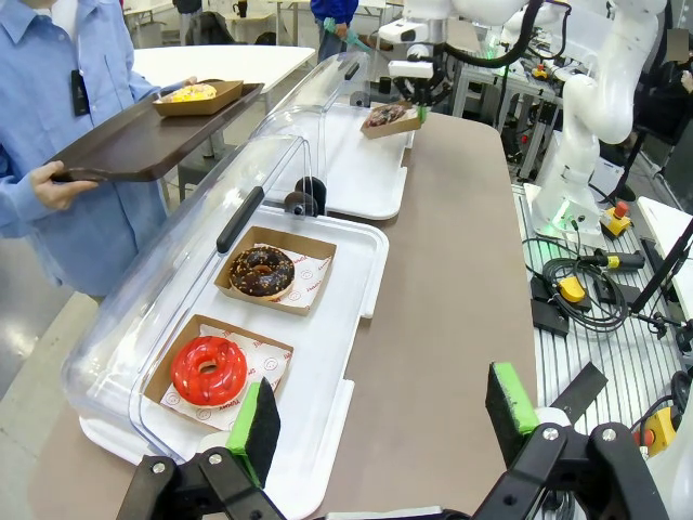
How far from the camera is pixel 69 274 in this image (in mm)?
597

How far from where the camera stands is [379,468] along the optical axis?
40.6 cm

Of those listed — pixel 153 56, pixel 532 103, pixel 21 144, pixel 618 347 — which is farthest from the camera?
pixel 532 103

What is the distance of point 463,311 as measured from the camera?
2.026ft

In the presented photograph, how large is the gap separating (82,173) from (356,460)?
0.488 metres

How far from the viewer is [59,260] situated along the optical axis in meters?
0.564

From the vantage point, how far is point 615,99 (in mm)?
673

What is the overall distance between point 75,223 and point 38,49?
29.9 centimetres

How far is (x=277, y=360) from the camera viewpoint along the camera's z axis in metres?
0.473

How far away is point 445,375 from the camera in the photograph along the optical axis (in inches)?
20.45

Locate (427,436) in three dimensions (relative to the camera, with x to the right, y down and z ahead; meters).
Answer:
(0.110, 0.206, 0.447)

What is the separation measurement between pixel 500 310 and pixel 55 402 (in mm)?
1478

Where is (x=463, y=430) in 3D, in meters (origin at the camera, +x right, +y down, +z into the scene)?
(0.162, 0.208, 0.459)

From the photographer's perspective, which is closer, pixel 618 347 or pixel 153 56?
pixel 618 347

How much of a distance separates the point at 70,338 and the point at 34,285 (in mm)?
432

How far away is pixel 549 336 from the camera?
0.796 m

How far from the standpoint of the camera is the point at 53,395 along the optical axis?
114.9cm

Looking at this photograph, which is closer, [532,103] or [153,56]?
[153,56]

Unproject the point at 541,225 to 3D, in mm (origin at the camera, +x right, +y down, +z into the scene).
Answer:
(573, -120, 999)

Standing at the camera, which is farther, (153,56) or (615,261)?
(153,56)

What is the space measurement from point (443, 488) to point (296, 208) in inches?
19.12

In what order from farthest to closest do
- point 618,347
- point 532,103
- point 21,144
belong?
point 532,103
point 618,347
point 21,144

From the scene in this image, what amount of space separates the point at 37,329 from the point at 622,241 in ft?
7.371
